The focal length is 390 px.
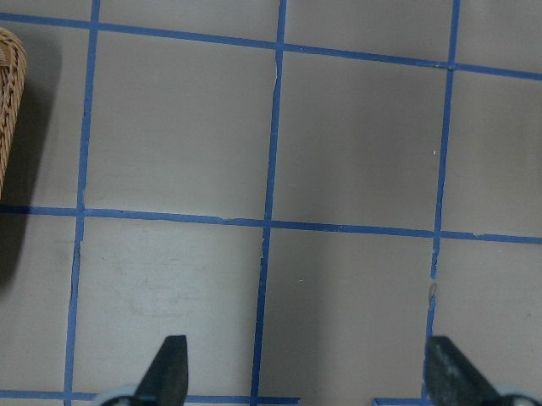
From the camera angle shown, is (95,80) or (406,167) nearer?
(95,80)

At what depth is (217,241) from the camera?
51.7cm

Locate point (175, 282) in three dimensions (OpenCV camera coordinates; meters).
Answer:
(-0.127, 0.102, 0.512)

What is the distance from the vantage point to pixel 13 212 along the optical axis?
0.49m

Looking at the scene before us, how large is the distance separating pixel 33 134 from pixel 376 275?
0.48 m

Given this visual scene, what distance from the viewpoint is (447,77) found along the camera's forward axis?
0.55 meters

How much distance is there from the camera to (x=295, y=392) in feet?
1.74

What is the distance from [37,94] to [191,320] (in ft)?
1.14

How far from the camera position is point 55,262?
49.5cm

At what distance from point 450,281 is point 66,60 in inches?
23.18

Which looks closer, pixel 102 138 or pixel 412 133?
pixel 102 138

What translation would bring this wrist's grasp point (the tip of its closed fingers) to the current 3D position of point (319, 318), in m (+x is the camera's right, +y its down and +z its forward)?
(0.051, 0.097, 0.373)

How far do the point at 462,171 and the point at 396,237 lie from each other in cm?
13.3

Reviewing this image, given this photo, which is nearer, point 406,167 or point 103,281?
point 103,281

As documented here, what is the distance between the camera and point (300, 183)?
1.732 ft

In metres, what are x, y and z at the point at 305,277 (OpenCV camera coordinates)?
(0.043, 0.098, 0.530)

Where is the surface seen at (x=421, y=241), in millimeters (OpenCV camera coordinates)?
(206, 51, 547)

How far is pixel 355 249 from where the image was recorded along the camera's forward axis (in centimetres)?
53.7

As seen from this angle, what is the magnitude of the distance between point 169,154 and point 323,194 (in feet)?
0.69

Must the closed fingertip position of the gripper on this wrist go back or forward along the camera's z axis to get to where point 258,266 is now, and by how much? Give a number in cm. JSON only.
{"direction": "forward", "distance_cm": 36.3}

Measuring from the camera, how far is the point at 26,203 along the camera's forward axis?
490 mm

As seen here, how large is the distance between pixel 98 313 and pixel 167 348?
421mm

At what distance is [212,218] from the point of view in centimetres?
51.6

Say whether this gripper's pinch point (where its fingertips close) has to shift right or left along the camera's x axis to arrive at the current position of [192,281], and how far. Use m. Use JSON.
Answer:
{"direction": "left", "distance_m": 0.118}

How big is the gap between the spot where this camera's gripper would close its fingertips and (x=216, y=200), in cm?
37.2
